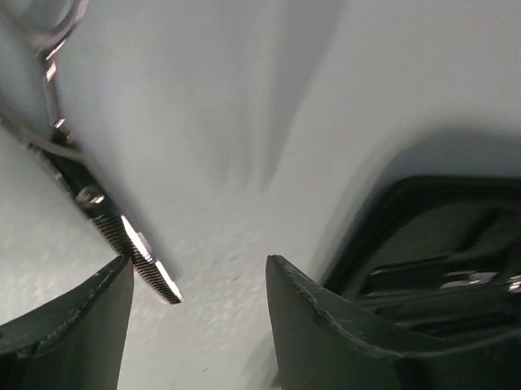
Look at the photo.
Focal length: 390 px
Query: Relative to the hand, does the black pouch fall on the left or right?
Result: right
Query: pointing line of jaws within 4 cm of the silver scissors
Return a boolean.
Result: false
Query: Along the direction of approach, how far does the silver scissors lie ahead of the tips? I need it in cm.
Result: 1.2
